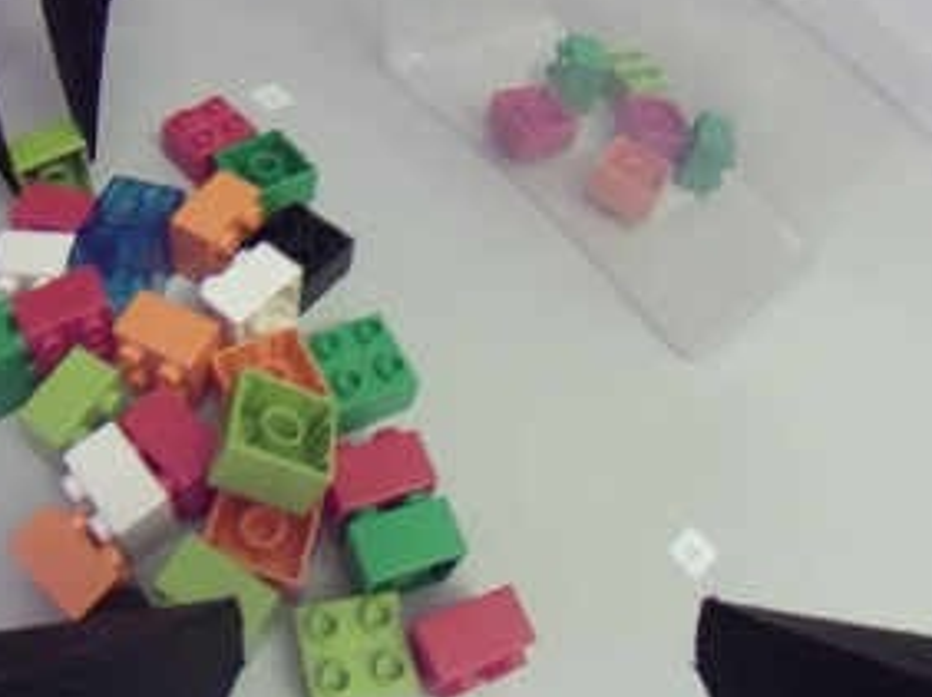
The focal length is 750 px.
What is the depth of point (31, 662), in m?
0.056
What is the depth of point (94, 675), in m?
0.063
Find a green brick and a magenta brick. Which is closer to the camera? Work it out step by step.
Green brick: at (351, 632), depth ≈ 21.0 cm
Magenta brick: at (527, 113), depth ≈ 30.4 cm
Depths: 21.0 < 30.4
Closer: green brick
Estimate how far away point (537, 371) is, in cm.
29.4
